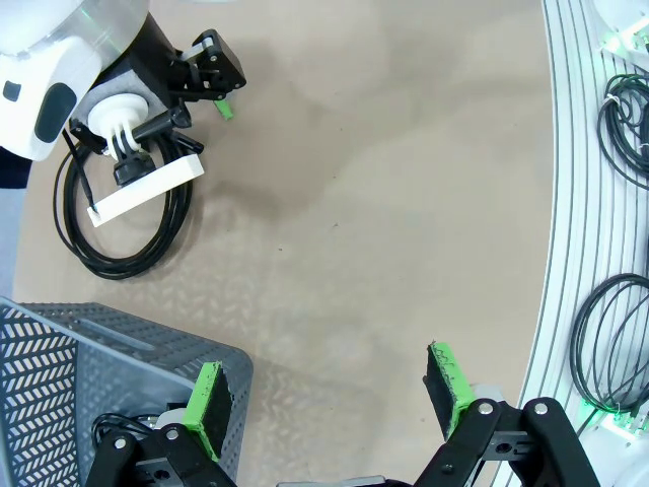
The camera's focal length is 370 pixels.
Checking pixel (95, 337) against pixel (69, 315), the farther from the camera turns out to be pixel (69, 315).
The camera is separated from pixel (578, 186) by 467 mm.
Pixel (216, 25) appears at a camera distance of 338 mm.
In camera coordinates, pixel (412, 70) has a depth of 334 mm.
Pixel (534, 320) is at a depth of 317 mm.
